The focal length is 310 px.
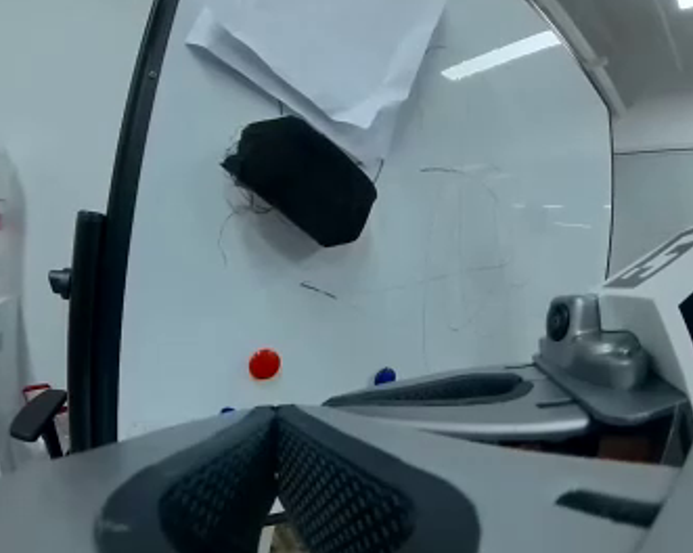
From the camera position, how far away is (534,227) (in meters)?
0.536

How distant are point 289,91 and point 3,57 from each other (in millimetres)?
1299

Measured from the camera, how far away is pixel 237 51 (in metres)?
0.211

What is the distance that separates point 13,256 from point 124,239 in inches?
40.55

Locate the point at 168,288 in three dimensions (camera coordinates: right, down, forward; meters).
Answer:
(-0.138, 0.011, 0.221)

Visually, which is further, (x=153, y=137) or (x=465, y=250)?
(x=465, y=250)

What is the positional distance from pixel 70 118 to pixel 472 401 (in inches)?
50.74

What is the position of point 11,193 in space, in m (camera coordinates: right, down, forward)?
(-1.026, -0.250, 0.617)

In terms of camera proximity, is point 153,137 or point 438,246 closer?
point 153,137

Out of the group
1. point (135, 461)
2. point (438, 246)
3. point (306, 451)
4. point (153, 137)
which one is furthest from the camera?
point (438, 246)

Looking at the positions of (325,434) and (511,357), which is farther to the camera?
(511,357)

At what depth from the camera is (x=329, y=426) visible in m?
0.097

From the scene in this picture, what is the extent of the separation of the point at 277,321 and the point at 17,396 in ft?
3.979

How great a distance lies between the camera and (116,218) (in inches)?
7.45

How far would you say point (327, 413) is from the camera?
10.6 centimetres

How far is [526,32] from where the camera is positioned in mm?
495

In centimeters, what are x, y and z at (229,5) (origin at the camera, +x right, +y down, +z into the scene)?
(-8.4, -22.2, 19.3)

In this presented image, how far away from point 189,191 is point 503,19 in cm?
59.8

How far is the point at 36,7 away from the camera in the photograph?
0.555 meters

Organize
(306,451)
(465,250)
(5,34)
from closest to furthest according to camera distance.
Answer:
(306,451)
(465,250)
(5,34)

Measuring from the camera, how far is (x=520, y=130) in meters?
0.482

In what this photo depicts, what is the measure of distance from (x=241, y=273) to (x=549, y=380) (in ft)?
0.724

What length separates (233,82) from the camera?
0.730 feet
